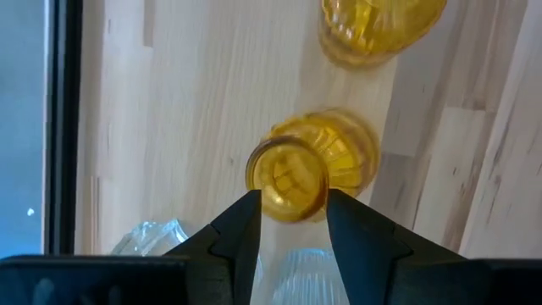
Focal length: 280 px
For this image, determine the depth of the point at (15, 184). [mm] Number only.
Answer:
321
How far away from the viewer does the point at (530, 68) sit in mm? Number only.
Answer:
228
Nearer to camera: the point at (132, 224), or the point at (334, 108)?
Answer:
point at (334, 108)
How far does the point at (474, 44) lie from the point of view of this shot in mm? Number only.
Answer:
232
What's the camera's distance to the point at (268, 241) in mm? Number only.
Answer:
236
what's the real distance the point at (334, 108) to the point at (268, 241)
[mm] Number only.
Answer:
125
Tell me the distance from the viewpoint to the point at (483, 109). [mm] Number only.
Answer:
238
